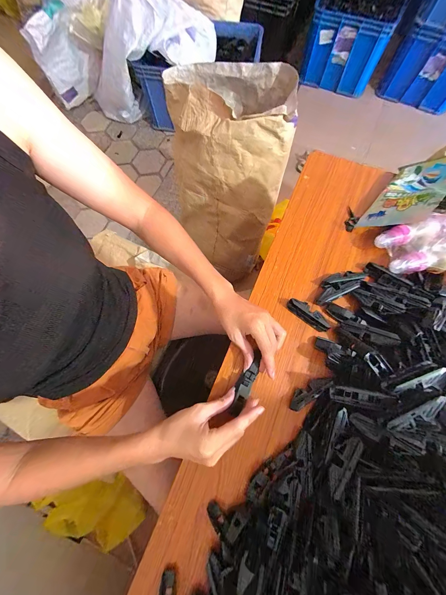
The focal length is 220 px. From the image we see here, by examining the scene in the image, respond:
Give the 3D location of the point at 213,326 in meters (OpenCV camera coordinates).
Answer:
(-0.023, 0.069, 0.529)

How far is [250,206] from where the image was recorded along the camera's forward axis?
0.665 meters

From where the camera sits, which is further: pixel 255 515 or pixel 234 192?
pixel 234 192

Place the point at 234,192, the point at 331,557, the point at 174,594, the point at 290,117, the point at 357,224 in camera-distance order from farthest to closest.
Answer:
1. the point at 234,192
2. the point at 290,117
3. the point at 357,224
4. the point at 174,594
5. the point at 331,557

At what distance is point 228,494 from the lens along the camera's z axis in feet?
0.959

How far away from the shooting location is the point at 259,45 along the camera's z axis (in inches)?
47.32

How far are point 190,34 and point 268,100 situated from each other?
2.879 feet

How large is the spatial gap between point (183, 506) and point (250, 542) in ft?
0.306

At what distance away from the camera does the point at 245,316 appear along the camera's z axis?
31.1 cm

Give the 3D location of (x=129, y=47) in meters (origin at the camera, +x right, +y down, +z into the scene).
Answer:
(-0.415, -1.113, 0.995)

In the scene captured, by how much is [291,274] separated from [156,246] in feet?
0.753

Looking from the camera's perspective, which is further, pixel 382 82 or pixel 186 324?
pixel 382 82

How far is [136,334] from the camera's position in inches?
18.90

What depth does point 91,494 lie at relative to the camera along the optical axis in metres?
0.692

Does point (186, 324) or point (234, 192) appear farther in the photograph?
point (234, 192)

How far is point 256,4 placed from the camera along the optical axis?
4.532 feet

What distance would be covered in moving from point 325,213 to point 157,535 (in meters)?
0.559

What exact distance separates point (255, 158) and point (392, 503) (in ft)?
2.250

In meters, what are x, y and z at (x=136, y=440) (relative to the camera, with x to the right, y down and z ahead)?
(-0.107, 0.179, 0.279)

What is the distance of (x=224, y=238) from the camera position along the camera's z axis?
0.813 metres

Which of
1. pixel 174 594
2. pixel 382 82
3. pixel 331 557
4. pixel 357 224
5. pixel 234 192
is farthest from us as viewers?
pixel 382 82

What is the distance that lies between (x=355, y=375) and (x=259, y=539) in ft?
0.756

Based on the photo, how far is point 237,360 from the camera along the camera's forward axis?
346 mm
